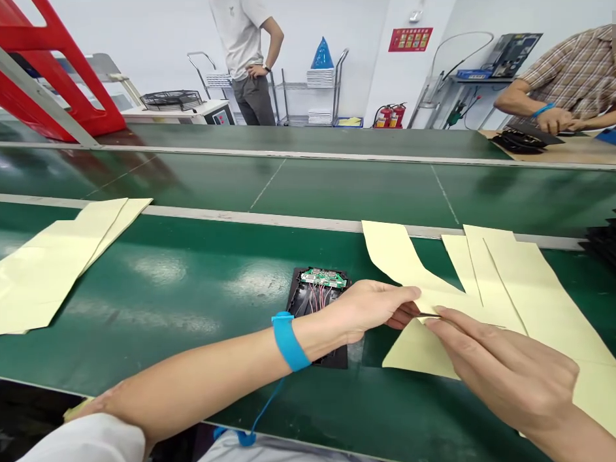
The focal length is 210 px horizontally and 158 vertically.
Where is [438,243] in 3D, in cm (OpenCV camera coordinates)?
(28.1, 3.6, 44.3)

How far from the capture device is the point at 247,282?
1.253ft

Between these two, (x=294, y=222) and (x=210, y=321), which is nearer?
(x=210, y=321)

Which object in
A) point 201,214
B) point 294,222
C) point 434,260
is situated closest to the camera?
point 434,260

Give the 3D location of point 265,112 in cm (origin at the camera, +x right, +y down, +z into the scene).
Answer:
(-37.6, -139.2, 184.1)

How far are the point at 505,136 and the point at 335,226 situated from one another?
99.4cm

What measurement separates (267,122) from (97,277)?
2.086 meters

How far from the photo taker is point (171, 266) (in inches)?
16.33

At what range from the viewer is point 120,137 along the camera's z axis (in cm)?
103.7

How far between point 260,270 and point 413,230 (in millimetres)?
354

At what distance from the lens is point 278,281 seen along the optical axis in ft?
1.258

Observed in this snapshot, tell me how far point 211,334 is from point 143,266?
237 mm

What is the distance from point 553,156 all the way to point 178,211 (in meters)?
1.351

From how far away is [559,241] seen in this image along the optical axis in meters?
0.441

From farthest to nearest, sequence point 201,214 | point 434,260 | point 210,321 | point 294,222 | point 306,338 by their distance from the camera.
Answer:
point 201,214 > point 294,222 > point 434,260 > point 210,321 > point 306,338

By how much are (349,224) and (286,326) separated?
13.20 inches

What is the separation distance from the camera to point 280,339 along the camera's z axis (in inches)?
7.61

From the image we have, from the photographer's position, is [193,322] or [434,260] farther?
[434,260]

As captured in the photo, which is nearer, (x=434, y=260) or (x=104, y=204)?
(x=434, y=260)

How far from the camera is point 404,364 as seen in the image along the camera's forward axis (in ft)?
0.750

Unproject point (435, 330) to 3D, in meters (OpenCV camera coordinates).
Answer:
(0.117, 0.120, 0.188)

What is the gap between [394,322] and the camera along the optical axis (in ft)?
0.802

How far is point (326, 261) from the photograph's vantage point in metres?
0.415
